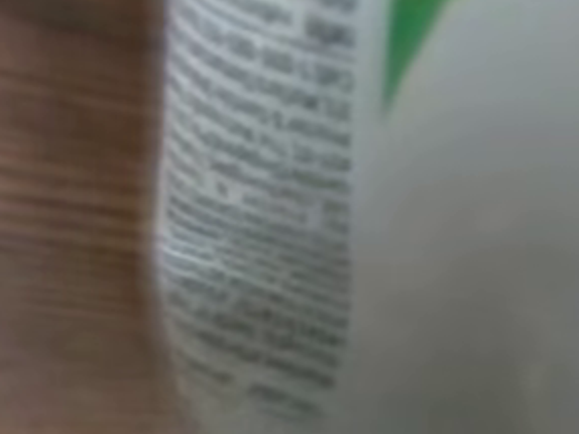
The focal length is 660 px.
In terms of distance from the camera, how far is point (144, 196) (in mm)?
77

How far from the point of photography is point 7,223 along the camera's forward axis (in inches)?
3.17

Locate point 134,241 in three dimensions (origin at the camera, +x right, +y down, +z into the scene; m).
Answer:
(-0.017, 0.003, 0.080)

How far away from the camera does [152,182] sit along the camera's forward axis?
75mm

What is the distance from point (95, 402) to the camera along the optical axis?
3.88 inches

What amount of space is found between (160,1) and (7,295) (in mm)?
42

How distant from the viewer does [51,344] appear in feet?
0.300

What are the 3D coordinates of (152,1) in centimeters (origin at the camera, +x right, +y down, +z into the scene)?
(-1.2, -2.0, 6.6)

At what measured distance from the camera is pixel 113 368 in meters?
0.095

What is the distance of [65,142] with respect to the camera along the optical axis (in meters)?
0.075

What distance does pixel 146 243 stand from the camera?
0.080 meters

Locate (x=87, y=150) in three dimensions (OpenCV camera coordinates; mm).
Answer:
(-21, -7, 75)

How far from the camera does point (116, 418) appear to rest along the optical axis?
3.97 inches
